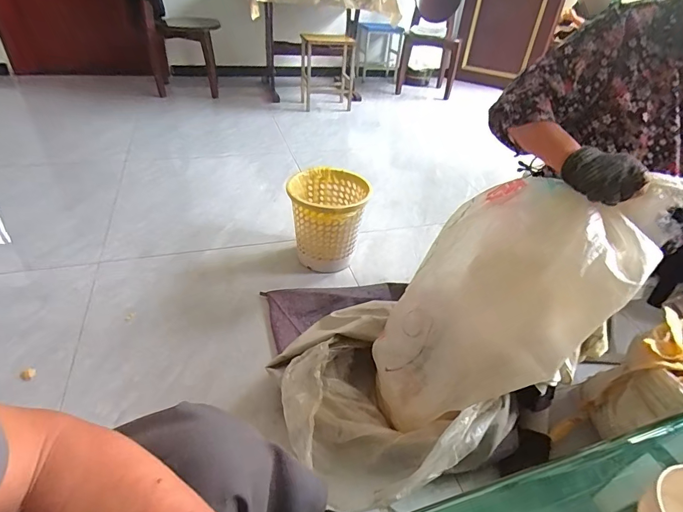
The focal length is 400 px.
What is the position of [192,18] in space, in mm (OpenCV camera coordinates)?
(-835, -1327, 2237)

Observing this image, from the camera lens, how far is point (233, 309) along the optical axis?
116.5cm

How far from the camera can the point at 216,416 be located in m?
0.38

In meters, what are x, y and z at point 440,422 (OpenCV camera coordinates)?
(0.184, 0.312, 0.743)

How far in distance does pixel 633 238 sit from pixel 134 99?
87.49 inches

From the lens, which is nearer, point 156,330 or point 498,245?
point 498,245

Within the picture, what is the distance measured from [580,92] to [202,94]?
7.893 feet

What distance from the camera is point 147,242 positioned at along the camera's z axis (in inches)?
53.95

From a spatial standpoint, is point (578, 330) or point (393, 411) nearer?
point (578, 330)

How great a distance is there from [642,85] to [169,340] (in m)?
1.20

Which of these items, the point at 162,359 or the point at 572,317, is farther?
the point at 162,359

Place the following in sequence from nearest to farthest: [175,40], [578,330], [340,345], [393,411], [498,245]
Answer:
1. [578,330]
2. [498,245]
3. [393,411]
4. [340,345]
5. [175,40]

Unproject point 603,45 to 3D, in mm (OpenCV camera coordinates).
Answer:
(499, -401, 759)

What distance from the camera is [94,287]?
119.8 cm

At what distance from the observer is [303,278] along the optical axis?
1278 millimetres

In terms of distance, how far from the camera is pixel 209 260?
1339 millimetres

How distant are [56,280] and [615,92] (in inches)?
61.13

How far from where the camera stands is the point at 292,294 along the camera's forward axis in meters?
1.21

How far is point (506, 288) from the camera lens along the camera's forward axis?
2.262ft

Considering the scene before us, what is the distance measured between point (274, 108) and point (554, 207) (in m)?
2.17

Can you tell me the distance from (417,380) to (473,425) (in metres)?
0.12

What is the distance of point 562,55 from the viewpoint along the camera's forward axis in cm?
78.8

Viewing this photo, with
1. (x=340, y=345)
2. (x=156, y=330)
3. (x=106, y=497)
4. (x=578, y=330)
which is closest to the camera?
(x=106, y=497)
